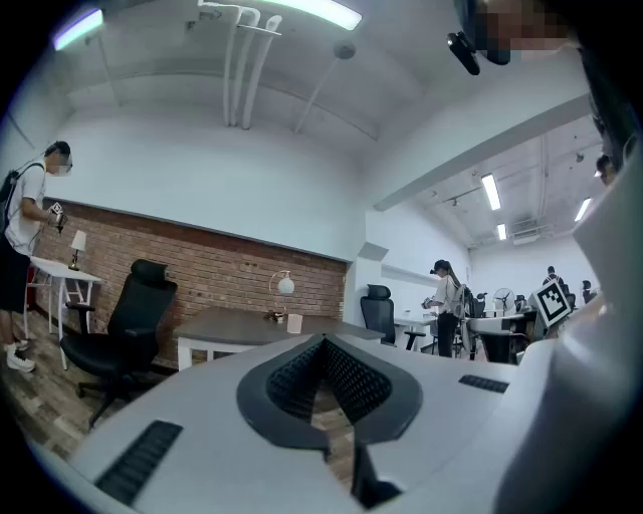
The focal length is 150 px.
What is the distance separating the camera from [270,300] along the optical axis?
1.426 meters

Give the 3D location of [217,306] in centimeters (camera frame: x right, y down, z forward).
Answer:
(-95.8, 46.1, 118.4)

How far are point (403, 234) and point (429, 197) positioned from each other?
1379mm

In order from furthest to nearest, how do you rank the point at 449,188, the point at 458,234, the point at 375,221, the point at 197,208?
the point at 458,234
the point at 449,188
the point at 375,221
the point at 197,208

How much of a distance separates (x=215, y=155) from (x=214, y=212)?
2.389ft

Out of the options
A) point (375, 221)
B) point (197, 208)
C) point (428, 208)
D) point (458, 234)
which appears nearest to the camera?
point (197, 208)

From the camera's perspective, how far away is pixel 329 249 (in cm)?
169.5

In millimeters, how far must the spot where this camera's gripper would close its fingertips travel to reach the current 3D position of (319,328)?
1070

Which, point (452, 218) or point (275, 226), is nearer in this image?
point (275, 226)

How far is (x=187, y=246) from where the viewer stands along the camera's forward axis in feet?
3.769

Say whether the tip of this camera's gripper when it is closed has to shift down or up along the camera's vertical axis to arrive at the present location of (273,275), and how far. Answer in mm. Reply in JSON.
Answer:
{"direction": "down", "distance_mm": 144}

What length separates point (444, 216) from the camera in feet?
10.694

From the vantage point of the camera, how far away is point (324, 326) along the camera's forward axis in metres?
1.146

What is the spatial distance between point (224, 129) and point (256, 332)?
7.460ft

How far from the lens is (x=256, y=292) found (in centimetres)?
138.0

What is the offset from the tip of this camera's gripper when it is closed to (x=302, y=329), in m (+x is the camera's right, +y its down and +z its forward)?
(-0.145, 0.457, 0.874)

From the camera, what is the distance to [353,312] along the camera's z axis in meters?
1.615

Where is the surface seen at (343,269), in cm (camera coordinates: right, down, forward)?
(25.7, 16.8, 189.3)

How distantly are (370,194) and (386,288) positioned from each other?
4.134ft

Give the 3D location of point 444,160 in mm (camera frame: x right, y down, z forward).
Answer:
(1136, -900, 1045)

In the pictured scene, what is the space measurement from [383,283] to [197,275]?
2.272 meters

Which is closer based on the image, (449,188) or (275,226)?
(275,226)

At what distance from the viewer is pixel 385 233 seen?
73.26 inches

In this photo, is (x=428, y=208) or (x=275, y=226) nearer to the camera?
(x=275, y=226)

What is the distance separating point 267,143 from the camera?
5.249 feet

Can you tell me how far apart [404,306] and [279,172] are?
267.3 centimetres

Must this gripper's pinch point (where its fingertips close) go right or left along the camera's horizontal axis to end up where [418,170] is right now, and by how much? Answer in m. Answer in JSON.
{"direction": "right", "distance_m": 0.990}
